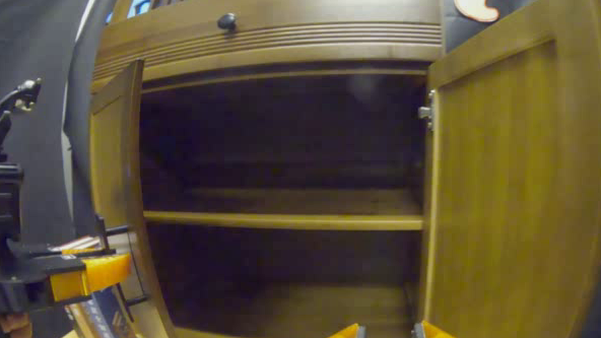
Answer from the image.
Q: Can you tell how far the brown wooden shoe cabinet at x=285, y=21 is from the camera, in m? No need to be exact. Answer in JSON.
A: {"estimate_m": 0.38}
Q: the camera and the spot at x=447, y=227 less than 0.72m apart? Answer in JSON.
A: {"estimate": true}
